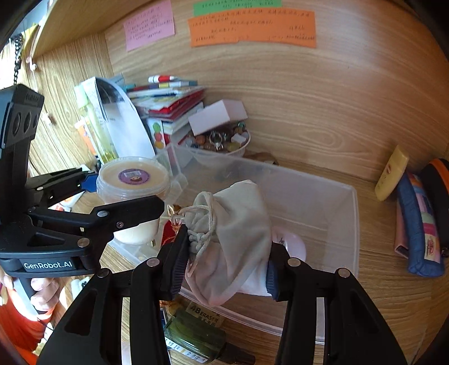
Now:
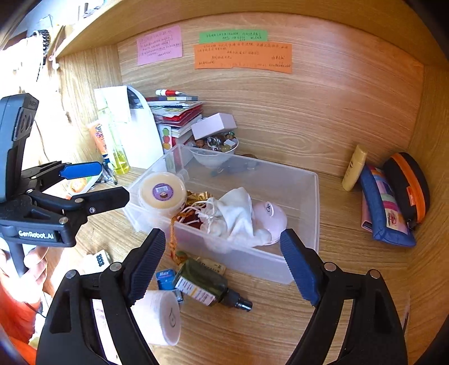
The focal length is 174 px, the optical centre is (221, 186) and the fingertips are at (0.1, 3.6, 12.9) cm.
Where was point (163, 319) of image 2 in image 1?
out of view
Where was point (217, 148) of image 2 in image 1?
[222, 145]
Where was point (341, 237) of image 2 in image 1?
[371, 267]
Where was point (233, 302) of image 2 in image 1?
[231, 360]
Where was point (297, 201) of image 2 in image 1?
[325, 219]
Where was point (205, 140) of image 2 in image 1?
[207, 135]
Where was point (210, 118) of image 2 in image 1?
[212, 107]
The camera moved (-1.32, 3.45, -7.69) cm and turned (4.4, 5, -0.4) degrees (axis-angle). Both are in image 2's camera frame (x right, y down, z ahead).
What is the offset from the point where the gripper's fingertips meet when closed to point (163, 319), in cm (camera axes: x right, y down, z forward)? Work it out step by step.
Same point in image 1: out of view, so can't triangulate
Estimated depth ≈ 11.7 cm
Right of the camera ≈ -5.3 cm
Down from the camera ≈ 12.1 cm
Offset = (right, down, depth) - fingertips = (-5.3, 12.1, 11.7) - (0.1, 3.6, 12.9) = (-5.4, 8.5, -1.2) cm
Would the fingertips close on that exact spot? no
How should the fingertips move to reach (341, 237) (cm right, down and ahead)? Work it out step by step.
Same point in image 1: (371, 267)
Lens distortion: too large to triangulate
Estimated depth ≈ 23.1 cm
Right of the camera ≈ 19.9 cm
Down from the camera ≈ 8.5 cm
Offset = (right, down, depth) - fingertips = (19.9, 8.5, 23.1) - (0.1, 3.6, 12.9) = (19.8, 4.9, 10.2) cm
Would the fingertips close on that exact spot? no
